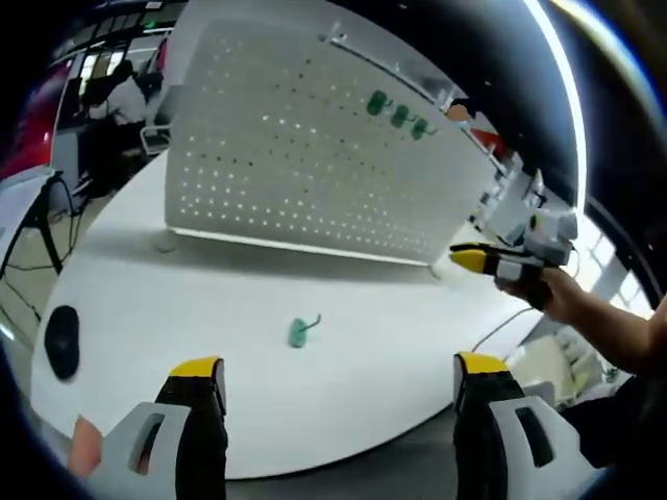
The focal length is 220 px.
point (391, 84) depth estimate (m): 0.275
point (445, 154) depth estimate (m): 0.397
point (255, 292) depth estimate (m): 0.325
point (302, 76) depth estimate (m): 0.237
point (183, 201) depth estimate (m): 0.302
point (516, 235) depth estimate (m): 1.622
